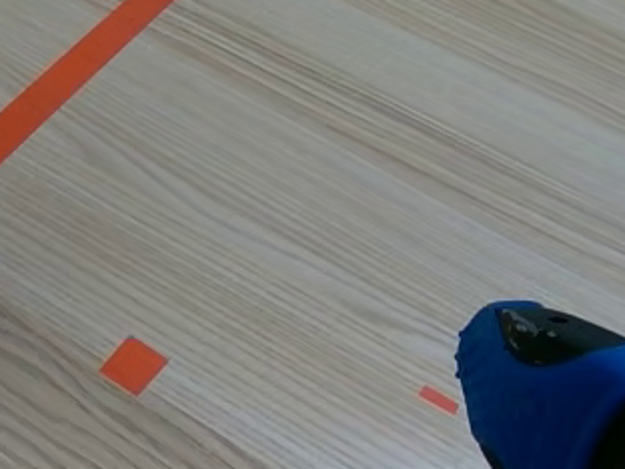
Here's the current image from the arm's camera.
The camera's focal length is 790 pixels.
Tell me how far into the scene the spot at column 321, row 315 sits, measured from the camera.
12.8 in
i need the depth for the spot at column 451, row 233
14.3 in
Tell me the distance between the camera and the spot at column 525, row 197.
15.1 in
